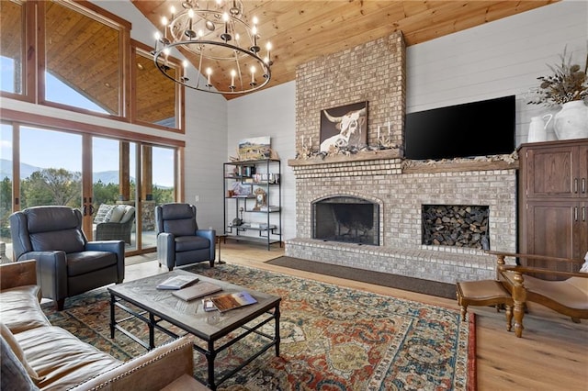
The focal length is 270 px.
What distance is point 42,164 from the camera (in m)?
4.11

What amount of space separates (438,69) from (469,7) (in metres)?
0.80

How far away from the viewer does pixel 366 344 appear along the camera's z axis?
2.10 m

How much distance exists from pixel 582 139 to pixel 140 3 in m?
7.05

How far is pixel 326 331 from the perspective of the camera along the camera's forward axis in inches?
90.0

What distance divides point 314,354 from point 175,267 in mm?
3101

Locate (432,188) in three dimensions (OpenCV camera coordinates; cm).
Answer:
(206, -10, 399)

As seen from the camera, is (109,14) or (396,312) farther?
(109,14)

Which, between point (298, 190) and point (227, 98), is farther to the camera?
point (227, 98)

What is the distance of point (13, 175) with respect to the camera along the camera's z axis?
3791 mm

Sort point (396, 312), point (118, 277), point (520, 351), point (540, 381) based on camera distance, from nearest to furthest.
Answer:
1. point (540, 381)
2. point (520, 351)
3. point (396, 312)
4. point (118, 277)

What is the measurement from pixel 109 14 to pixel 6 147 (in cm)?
285

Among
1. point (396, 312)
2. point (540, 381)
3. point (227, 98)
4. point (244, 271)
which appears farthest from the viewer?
point (227, 98)

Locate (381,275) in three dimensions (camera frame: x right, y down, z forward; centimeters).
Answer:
(126, 116, 384)

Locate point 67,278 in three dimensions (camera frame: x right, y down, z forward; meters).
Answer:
(-2.35, 0.86, 2.78)

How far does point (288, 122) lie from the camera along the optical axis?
19.3 feet

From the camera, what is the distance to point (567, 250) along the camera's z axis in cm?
293

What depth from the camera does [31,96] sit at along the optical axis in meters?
3.90

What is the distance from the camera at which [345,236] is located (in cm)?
492

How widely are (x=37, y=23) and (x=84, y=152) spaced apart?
1947 mm

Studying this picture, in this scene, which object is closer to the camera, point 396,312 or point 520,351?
point 520,351

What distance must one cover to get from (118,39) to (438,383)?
6726 mm

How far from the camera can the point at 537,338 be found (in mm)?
2186
